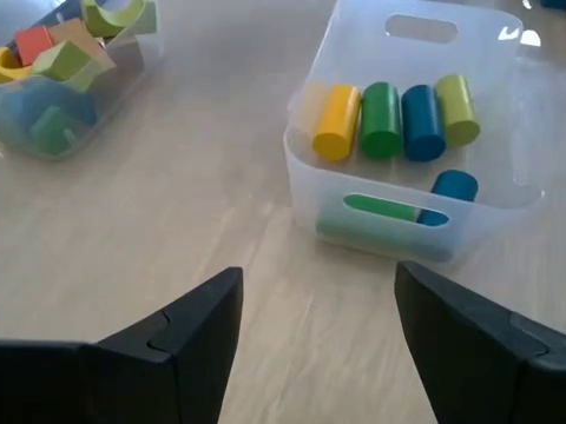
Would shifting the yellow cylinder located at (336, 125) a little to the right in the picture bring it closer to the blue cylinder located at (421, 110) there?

yes

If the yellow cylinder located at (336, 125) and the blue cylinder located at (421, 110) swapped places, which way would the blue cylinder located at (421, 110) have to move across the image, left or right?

left

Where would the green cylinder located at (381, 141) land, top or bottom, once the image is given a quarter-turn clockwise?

bottom

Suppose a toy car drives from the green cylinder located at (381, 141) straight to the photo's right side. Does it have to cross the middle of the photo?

no

